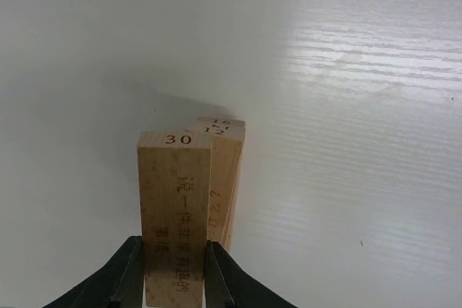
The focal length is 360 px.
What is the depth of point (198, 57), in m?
0.204
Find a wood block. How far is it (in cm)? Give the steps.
Location: (173, 158)
Edges: (141, 219), (207, 219)
Span in the image = 207 - 141 = 66 px
True span: about 2.4 cm
Distance from the camera = focal length * true span / span in the image = 360 * 2.4 / 66 = 13.1 cm
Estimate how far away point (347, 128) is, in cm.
20.3
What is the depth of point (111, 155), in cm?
23.9
